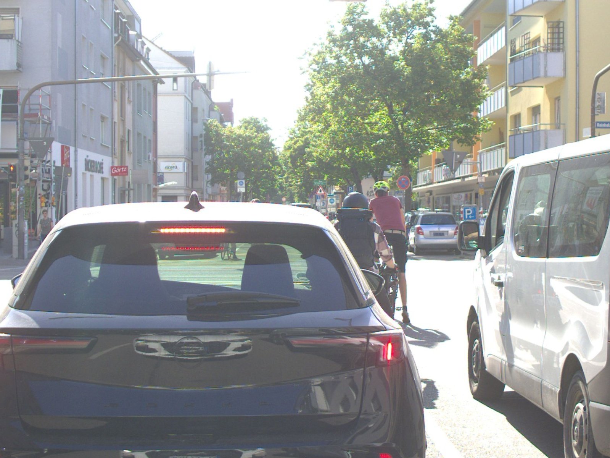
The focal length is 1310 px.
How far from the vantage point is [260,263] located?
488 centimetres

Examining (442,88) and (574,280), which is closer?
(574,280)

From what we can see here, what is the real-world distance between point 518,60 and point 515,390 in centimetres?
5067

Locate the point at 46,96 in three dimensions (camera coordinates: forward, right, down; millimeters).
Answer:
(46700, -9277, -4729)

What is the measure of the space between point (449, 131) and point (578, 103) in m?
13.7

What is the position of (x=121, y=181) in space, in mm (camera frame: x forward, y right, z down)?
(62432, -8762, -2245)

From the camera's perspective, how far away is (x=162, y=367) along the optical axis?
14.6 ft

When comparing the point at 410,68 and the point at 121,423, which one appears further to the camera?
the point at 410,68

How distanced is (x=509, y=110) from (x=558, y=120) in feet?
42.2

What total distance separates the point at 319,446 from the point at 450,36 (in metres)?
52.5

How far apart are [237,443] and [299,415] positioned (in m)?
0.25

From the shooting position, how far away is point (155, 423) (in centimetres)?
445

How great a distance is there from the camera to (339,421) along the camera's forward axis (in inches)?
180

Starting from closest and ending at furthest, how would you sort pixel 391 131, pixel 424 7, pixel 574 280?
pixel 574 280, pixel 424 7, pixel 391 131

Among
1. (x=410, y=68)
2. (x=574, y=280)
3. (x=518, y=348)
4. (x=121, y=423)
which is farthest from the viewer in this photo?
(x=410, y=68)

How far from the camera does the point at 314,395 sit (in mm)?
4712

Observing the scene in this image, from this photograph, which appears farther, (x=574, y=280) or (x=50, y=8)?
(x=50, y=8)

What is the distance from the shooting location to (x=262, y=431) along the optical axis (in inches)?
178

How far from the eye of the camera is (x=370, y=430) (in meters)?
4.54

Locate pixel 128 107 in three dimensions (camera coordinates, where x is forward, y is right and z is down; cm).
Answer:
(6582, -891, -609)

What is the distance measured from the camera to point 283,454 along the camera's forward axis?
4.32m

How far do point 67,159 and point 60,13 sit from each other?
5.19 metres

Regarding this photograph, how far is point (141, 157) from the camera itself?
71.6 meters
